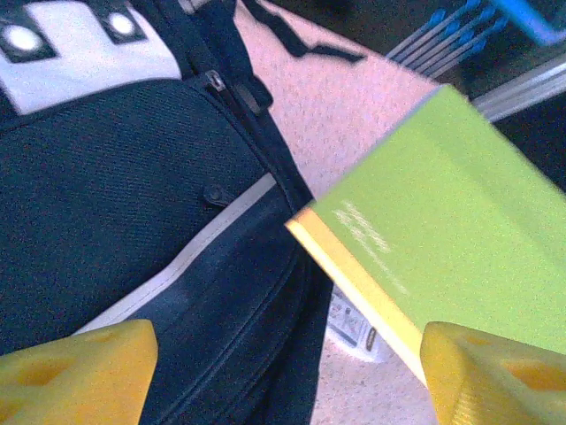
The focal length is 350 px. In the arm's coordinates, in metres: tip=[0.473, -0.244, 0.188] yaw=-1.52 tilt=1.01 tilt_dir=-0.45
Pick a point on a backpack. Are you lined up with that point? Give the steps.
Backpack: at (152, 185)
Spot straight below the gripper: (159, 339)
Offset right in the picture ≈ -0.014 m
Offset up in the picture ≈ 0.083 m
Picture right, in the arm's axes = (cos(yaw), sin(yaw)) = (cos(-1.52), sin(-1.52)) = (0.051, -0.999)
Picture up, in the arm's axes = (-sin(yaw), cos(yaw)) = (0.999, 0.051)
Move = offset right · picture right + offset up · picture up = -0.014 · (0.051, -0.999) + 0.083 · (0.999, 0.051) = (0.082, 0.018) m
Target = tip + move = (0.473, -0.244) + (0.082, 0.018) = (0.555, -0.226) m
Distance to move = √(0.082² + 0.018²) = 0.084 m
Lined up (within 0.02 m)? 0.084 ≥ 0.02, so no
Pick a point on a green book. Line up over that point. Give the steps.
Green book: at (443, 229)
Spot straight below the gripper: (159, 339)
Offset right in the picture ≈ 0.100 m
Offset up in the picture ≈ 0.051 m
Picture right, in the arm's axes = (cos(yaw), sin(yaw)) = (cos(-1.52), sin(-1.52)) = (0.051, -0.999)
Picture up, in the arm's axes = (-sin(yaw), cos(yaw)) = (0.999, 0.051)
Move = offset right · picture right + offset up · picture up = 0.100 · (0.051, -0.999) + 0.051 · (0.999, 0.051) = (0.056, -0.097) m
Target = tip + move = (0.473, -0.244) + (0.056, -0.097) = (0.529, -0.341) m
Distance to move = √(0.056² + (-0.097)²) = 0.112 m
Already lined up (within 0.02 m)? 0.112 ≥ 0.02, so no
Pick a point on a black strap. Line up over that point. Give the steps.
Black strap: at (292, 42)
Spot straight below the gripper: (159, 339)
Offset right in the picture ≈ 0.121 m
Offset up in the picture ≈ 0.317 m
Picture right, in the arm's axes = (cos(yaw), sin(yaw)) = (cos(-1.52), sin(-1.52)) = (0.051, -0.999)
Picture up, in the arm's axes = (-sin(yaw), cos(yaw)) = (0.999, 0.051)
Move = offset right · picture right + offset up · picture up = 0.121 · (0.051, -0.999) + 0.317 · (0.999, 0.051) = (0.323, -0.105) m
Target = tip + move = (0.473, -0.244) + (0.323, -0.105) = (0.796, -0.349) m
Distance to move = √(0.323² + (-0.105)²) = 0.340 m
Already lined up (within 0.02 m)? 0.340 ≥ 0.02, so no
